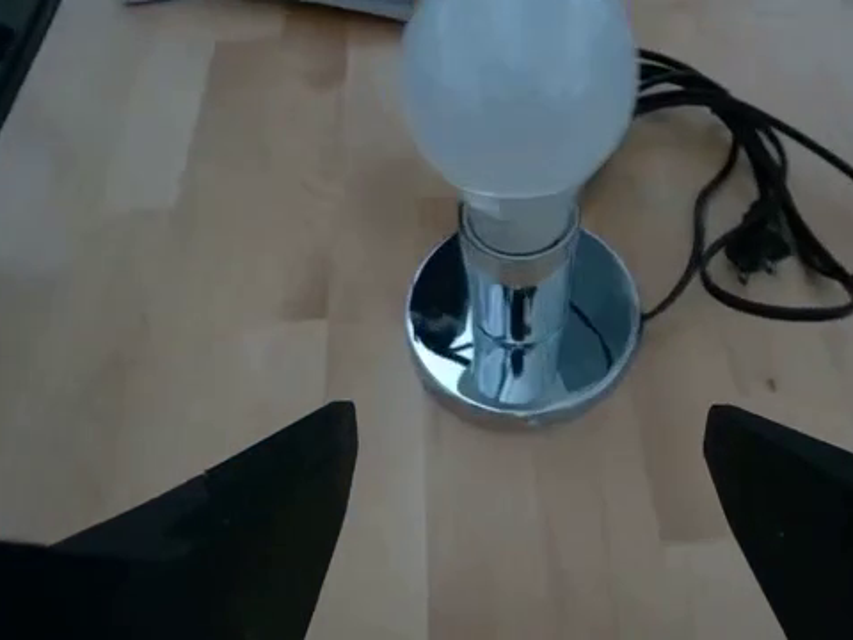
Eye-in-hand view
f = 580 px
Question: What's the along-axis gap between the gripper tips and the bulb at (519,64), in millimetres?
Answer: 47

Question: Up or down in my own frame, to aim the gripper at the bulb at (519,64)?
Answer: up

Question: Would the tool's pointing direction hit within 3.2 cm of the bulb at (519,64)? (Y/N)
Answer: N

